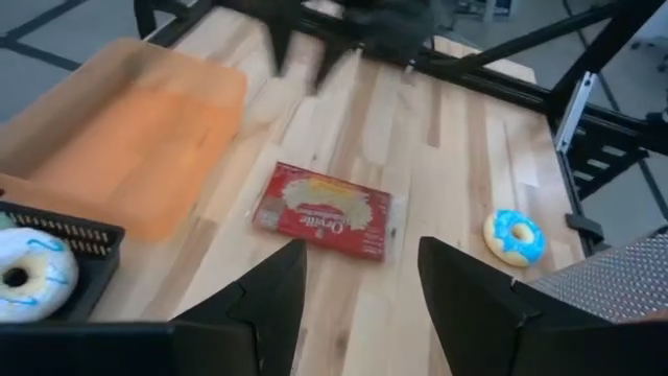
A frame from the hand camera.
<question>I need to know whether the teal donut at (508, 218) is less than 60 cm from the hand's fingertips. Return a boolean.</question>
<answer>True</answer>
<question>how far forward along the gripper's pointing direction is the black basket at (94, 238) relative to the finger tips
Measure in centimetres.</question>
<answer>18.8</answer>
<question>To center the gripper on the black basket at (94, 238), go left or right?</question>
<answer>left</answer>
